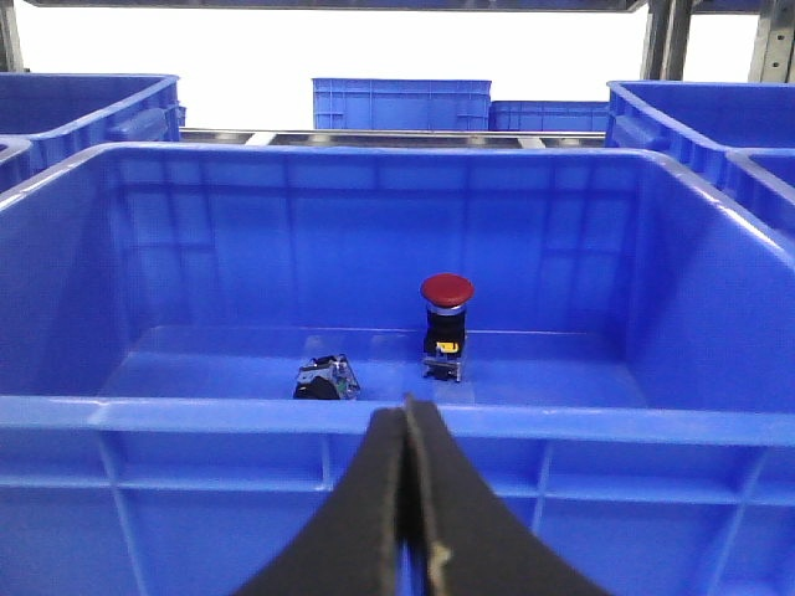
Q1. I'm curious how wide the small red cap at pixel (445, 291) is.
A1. 3.6 centimetres

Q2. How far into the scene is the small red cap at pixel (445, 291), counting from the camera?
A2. 42.3 centimetres

